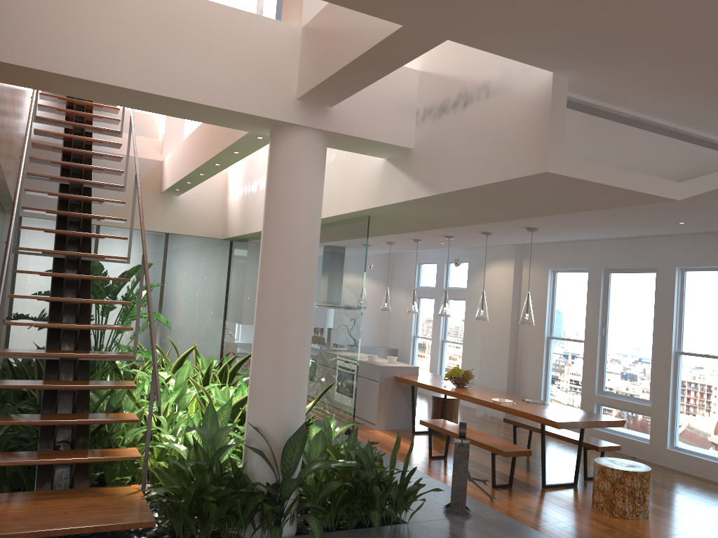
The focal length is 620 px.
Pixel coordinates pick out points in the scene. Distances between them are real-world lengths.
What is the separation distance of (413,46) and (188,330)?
18.3ft

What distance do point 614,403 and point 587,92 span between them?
6039 mm

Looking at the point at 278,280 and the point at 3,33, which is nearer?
the point at 3,33

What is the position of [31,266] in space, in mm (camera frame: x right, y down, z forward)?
(-3499, -26, 6652)

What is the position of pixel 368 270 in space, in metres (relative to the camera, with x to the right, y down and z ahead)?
(0.20, 0.04, 12.92)

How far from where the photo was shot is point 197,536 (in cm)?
314

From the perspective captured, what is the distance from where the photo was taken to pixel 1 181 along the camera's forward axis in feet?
13.9

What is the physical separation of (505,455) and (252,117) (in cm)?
392

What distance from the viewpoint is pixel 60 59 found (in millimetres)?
2838

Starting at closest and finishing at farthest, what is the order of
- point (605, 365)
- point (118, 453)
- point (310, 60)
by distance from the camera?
point (310, 60) < point (118, 453) < point (605, 365)

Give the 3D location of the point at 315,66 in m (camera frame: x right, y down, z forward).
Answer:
(-0.22, -1.03, 3.15)

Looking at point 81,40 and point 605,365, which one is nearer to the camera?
point 81,40

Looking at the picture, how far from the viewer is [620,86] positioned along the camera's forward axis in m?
2.82

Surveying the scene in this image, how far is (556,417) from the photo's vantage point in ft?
19.0

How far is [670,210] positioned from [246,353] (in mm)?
4309

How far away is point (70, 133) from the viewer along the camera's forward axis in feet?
20.2

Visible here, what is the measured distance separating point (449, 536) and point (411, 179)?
2.05 meters

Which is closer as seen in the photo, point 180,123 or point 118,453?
point 118,453

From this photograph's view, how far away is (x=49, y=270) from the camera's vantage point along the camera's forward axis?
5.74m

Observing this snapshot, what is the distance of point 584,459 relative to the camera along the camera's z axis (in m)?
6.35

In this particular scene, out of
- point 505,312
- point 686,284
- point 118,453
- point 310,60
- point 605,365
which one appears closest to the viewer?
point 310,60

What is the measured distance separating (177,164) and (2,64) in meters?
3.61

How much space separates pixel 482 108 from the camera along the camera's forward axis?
3137 mm
